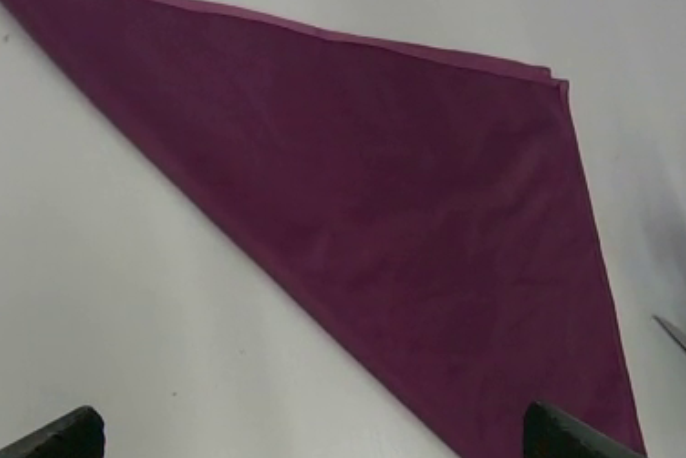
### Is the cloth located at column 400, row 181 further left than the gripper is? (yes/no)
no

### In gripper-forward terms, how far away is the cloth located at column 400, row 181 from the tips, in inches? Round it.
13 in

